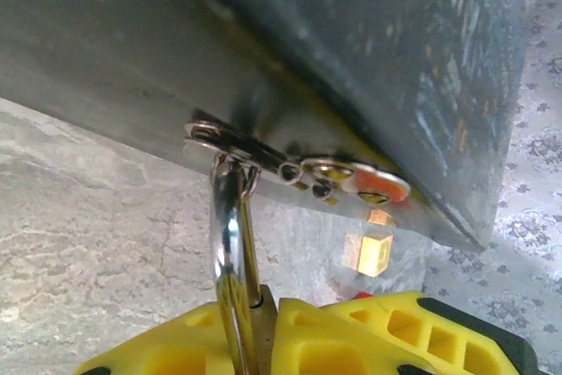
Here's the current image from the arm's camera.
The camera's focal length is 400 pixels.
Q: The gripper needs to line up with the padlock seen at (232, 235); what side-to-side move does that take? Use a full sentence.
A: Measured sideways from the fingers, the position of the padlock seen at (232, 235) is 0.003 m to the left.
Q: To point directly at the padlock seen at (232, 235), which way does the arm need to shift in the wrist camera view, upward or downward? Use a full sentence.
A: For pointing at the padlock seen at (232, 235), the required shift in the wrist image is up.
